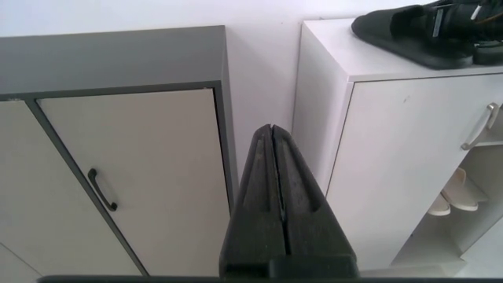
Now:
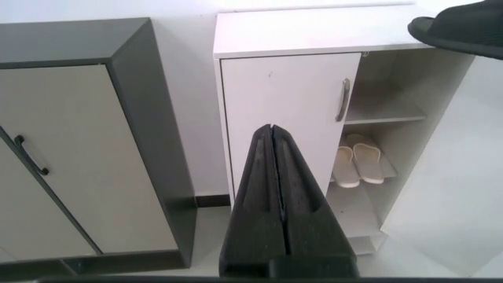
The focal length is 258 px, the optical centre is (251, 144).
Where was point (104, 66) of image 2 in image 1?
[210, 90]
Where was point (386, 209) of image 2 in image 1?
[470, 236]
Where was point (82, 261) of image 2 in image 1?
out of view
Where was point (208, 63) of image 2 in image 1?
[282, 76]
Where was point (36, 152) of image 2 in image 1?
[108, 186]
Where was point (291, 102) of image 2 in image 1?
[419, 130]
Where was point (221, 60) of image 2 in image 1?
[355, 83]
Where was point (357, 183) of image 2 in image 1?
[448, 210]
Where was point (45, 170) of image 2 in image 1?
[114, 205]
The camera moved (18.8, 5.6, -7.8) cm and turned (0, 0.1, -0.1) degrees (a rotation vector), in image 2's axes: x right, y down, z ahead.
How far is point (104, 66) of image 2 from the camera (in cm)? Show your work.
In image 1: (210, 90)
Lens distortion: small
Corrected for the turn = (210, 90) rotated by (0, -0.1, 0.1) degrees = (210, 90)
Parallax in x = 210 - 104 = 106 px
Pixels from centre = 210 - 251 = -41 px
Depth = (focal length * move right - pixels from centre * move ahead) / parallax = (258 * 18.8 - (-41) * (-7.8)) / 106 = (4850.4 - 319.8) / 106 = 4530.6 / 106 = 42.7 cm
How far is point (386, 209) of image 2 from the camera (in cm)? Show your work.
In image 1: (470, 236)
Lens distortion: small
Corrected for the turn = (470, 236) rotated by (0, -0.1, 0.1) degrees = (469, 236)
Parallax in x = 469 - 386 = 83 px
Pixels from centre = 469 - 251 = 218 px
Depth = (focal length * move right - pixels from centre * move ahead) / parallax = (258 * 18.8 - 218 * (-7.8)) / 83 = (4850.4 - (-1700.4)) / 83 = 6550.8 / 83 = 78.9 cm
